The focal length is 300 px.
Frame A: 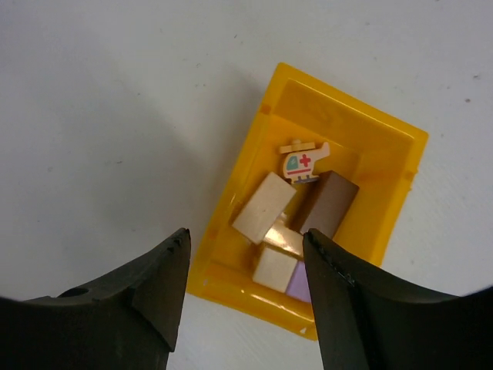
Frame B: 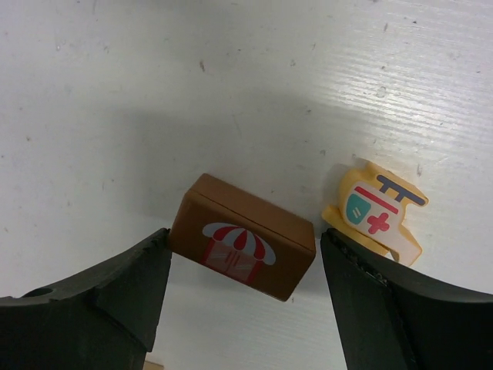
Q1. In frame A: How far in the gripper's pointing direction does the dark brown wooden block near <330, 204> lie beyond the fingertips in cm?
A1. I'd say 7.4 cm.

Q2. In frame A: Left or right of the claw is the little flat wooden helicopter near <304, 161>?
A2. Looks like right.

